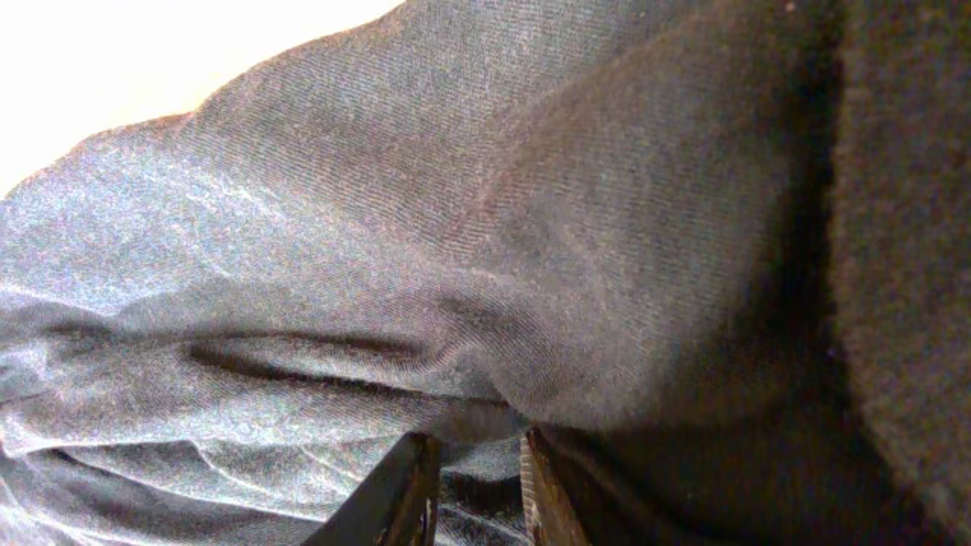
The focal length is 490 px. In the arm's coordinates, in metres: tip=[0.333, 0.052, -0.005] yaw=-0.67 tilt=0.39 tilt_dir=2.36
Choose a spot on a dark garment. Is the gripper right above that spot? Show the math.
Dark garment: pixel (463, 235)
Spot straight below the gripper: (480, 451)
Error right in the image ≈ -0.004 m
Error up in the image ≈ 0.043 m
Image right, in the arm's axes = (cos(yaw), sin(yaw)) = (cos(-0.67), sin(-0.67)) = (0.784, -0.621)
Image up, in the arm's axes = (-sin(yaw), cos(yaw)) = (0.621, 0.784)
Move = error right × image right + error up × image up = -0.004 × (0.784, -0.621) + 0.043 × (0.621, 0.784) = (0.024, 0.036) m
New position = tip + move = (0.333, 0.052) + (0.024, 0.036) = (0.357, 0.088) m
Distance to move = √(0.024² + 0.036²) = 0.043 m
Lined up (within 0.02 m)? 0.043 ≥ 0.02, so no
